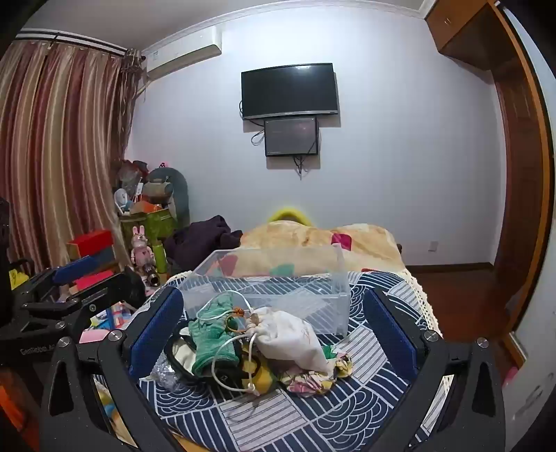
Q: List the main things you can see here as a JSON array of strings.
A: ["bed", "clear plastic bin", "pile of cloth items and cables", "patterned blue and white sheet", "striped curtain", "air conditioner", "wall-mounted screens", "pink bunny toy", "wooden door frame", "gripper fingers"]
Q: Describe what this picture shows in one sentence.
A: A gripper's black and blue fingers reach toward a bed in a bedroom, where a clear plastic bin sits beside a pile of cloth items and cables.
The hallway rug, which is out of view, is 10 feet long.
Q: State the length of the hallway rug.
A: The hallway rug is 10 feet long.
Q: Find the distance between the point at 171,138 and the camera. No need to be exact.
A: roughly 1.8 m
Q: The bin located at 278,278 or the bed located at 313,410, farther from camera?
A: the bin
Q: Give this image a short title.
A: Gripper facing a cluttered bed
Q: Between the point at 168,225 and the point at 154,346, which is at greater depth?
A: the point at 168,225
